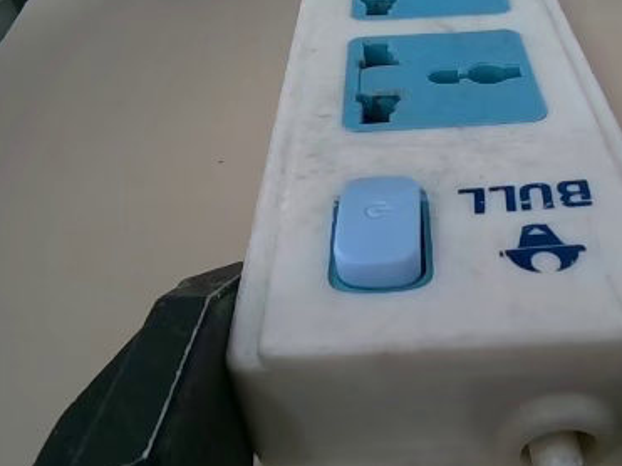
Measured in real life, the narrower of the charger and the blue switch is the blue switch.
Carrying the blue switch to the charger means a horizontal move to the right in the frame.
